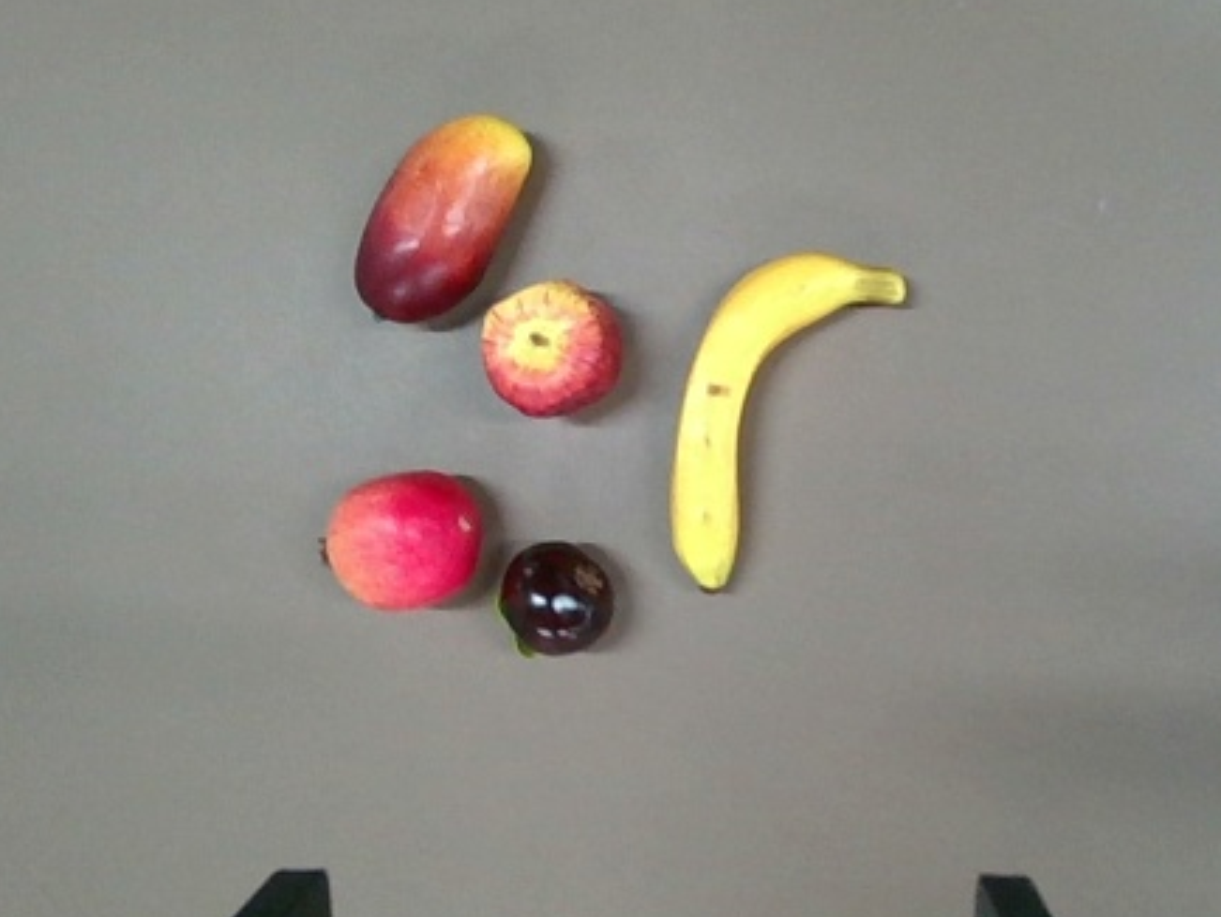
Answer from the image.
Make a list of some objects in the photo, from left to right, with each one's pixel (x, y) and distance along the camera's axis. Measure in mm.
- red apple: [398, 541]; 555 mm
- red apple: [434, 232]; 558 mm
- red apple: [550, 347]; 542 mm
- yellow banana: [783, 296]; 554 mm

